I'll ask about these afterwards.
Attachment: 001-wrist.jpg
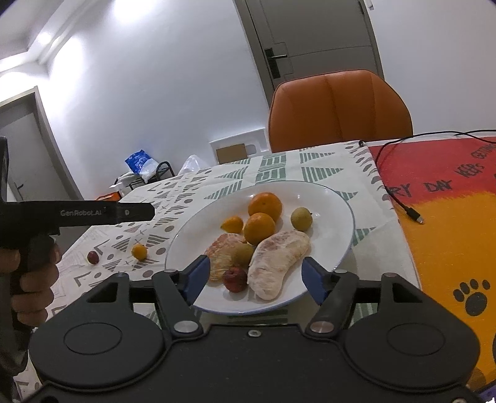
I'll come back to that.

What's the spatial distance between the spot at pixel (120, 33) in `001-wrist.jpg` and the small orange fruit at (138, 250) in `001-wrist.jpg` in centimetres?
approx. 213.8 centimetres
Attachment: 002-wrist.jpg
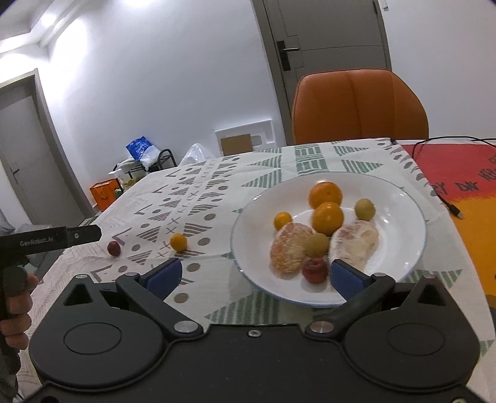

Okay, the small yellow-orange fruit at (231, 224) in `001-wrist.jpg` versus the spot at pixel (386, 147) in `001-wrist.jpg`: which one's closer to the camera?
the small yellow-orange fruit at (231, 224) in `001-wrist.jpg`
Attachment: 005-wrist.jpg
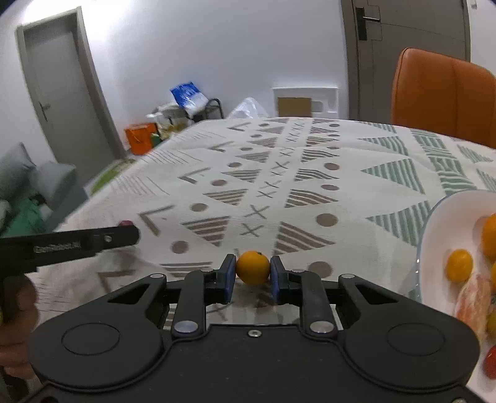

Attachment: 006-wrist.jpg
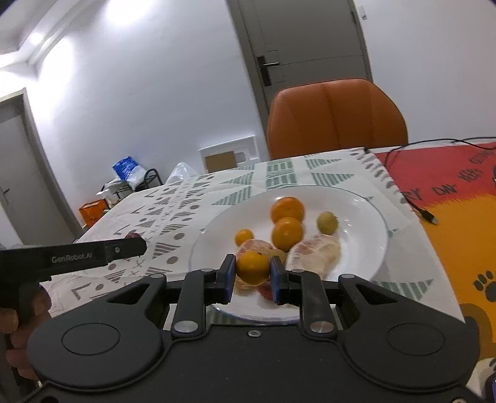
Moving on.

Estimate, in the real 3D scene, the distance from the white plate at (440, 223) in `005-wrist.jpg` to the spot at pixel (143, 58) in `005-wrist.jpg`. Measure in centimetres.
approx. 239.0 centimetres
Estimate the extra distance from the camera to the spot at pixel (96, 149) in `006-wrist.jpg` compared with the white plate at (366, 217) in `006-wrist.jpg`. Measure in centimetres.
approx. 165.1 centimetres
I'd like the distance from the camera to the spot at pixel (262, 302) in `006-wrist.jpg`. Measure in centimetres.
approx. 20.1 centimetres
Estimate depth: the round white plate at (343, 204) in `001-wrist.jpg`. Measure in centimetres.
approx. 23.0 centimetres
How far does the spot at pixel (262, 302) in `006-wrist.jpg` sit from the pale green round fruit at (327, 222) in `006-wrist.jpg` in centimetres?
approx. 11.3 centimetres
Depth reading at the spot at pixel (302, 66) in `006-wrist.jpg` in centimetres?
approx. 138.5 centimetres
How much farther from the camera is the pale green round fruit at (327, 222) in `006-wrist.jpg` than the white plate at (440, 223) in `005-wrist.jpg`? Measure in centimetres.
12.1 centimetres
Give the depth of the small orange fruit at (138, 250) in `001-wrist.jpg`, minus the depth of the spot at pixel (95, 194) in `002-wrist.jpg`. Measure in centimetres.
-190.4 centimetres
